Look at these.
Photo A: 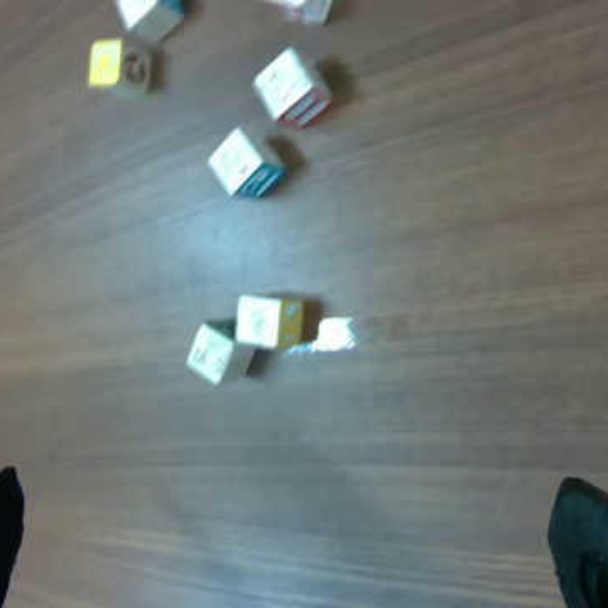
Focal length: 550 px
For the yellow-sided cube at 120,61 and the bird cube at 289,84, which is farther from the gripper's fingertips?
yellow-sided cube
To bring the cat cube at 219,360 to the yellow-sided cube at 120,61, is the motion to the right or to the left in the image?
left
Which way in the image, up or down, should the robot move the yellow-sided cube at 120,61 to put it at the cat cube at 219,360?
down
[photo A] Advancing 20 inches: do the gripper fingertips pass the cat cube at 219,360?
Yes
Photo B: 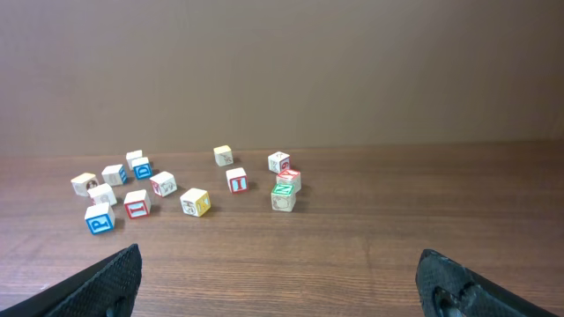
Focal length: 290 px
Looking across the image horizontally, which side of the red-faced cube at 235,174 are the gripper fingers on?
right
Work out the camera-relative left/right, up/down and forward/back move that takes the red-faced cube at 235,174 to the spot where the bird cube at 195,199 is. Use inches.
2.0 to the left, 1.3 down, 2.3 back
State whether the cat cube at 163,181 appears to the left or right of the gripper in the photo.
left
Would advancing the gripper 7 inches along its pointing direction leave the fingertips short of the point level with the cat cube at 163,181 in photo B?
Yes
